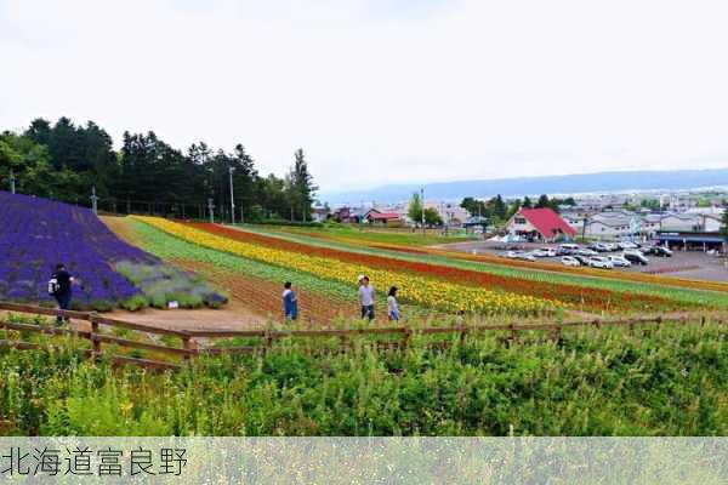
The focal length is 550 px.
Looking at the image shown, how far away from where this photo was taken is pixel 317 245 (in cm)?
4953

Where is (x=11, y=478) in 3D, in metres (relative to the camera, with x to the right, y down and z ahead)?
(-3.74, 2.51, 5.82)

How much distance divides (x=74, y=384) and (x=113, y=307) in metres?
8.70

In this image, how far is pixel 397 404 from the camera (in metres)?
8.60

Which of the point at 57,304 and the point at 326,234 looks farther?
the point at 326,234

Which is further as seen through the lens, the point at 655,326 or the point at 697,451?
the point at 655,326

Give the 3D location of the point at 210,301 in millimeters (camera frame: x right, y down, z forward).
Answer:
(-5232, 2006, 18672)

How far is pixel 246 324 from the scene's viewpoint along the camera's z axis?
15836mm

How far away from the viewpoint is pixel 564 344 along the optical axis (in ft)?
39.3

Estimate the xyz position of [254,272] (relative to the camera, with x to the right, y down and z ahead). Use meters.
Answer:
(-5.72, 1.55, 28.53)

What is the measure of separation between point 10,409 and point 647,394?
36.4 ft

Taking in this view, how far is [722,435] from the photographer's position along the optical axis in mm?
10133

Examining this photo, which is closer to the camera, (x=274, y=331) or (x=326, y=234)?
(x=274, y=331)

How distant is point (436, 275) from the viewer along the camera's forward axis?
29719mm

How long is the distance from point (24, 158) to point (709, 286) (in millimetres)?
76554

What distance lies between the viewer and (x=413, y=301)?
22.2 m

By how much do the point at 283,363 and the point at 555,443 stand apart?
14.9ft

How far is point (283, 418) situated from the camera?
8.00 m

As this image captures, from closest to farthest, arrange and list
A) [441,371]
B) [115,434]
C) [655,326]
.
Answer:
[115,434] < [441,371] < [655,326]

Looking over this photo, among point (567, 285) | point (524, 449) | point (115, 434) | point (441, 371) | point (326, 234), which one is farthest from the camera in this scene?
point (326, 234)

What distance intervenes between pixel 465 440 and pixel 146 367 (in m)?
5.18

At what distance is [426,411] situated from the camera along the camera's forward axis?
862 centimetres

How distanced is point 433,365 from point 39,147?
82128mm
